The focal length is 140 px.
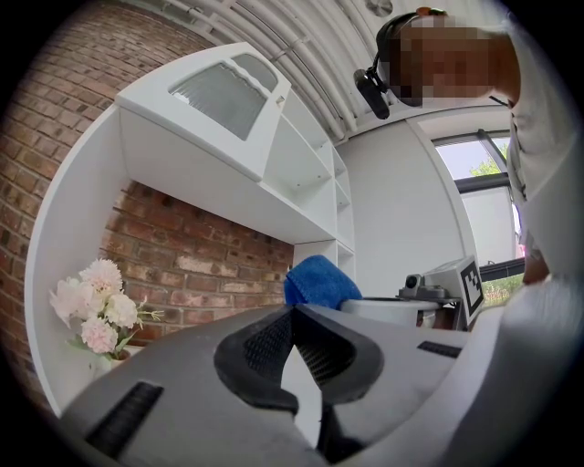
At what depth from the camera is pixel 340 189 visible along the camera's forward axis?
750 mm

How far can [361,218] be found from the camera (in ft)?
3.765

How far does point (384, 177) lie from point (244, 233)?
4.299 ft

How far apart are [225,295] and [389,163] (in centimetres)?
163.9

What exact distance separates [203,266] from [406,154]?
5.808 ft

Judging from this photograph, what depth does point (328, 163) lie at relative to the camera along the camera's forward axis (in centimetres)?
72.2

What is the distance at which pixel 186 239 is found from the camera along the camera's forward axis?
398 millimetres

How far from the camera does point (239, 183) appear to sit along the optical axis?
275mm

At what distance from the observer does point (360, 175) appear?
1.271 metres

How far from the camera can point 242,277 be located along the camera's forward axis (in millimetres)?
540

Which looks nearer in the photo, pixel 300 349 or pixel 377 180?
pixel 300 349

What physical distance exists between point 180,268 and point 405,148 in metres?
1.900

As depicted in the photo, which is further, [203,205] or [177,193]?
[203,205]

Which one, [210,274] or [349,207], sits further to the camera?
[349,207]

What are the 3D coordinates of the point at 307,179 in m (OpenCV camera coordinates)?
(0.079, -0.288, 0.701)

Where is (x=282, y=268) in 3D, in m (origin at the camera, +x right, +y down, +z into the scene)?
(-0.053, 0.191, 0.733)

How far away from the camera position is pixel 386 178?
1091 mm

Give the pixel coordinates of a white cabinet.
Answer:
(214,92)
